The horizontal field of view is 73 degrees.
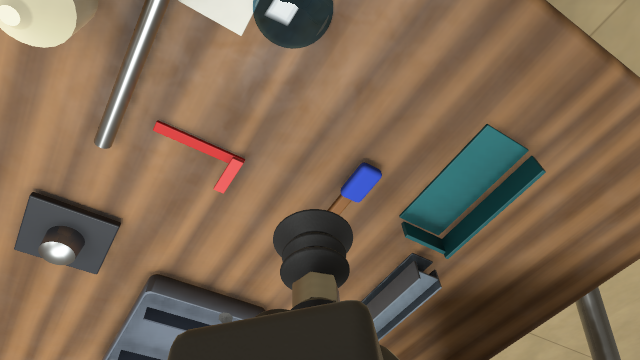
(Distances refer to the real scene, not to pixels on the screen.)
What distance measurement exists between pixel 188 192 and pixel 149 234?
3.17 inches

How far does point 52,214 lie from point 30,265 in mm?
110

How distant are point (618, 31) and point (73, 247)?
135.1 centimetres

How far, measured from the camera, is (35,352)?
2.026ft

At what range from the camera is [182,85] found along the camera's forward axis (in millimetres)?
383

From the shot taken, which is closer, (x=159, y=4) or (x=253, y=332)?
(x=253, y=332)

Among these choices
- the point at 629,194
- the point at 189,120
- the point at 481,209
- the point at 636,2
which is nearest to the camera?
the point at 189,120

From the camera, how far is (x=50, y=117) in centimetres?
39.5

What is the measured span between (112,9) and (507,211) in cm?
44.6

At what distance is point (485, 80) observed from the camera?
0.396 meters

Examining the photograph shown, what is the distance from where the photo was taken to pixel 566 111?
0.421m

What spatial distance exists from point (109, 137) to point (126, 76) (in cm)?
6.7

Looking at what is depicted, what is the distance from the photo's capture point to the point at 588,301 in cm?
92.0

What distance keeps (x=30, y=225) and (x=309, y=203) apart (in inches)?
11.67

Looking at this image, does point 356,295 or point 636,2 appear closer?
point 356,295

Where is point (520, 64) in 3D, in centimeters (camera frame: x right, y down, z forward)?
(18.1, -10.4, 38.8)

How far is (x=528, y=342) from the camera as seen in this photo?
2071mm

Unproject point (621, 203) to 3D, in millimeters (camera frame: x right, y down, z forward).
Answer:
(350, 27, 501)

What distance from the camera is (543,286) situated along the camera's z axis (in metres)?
0.588

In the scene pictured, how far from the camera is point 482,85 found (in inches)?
15.70

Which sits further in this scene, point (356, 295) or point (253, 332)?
point (356, 295)

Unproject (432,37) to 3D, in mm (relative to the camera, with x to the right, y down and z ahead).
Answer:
(96, -122, 369)

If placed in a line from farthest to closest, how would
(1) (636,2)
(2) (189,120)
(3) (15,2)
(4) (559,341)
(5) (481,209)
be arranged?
(4) (559,341) > (1) (636,2) > (5) (481,209) > (2) (189,120) > (3) (15,2)
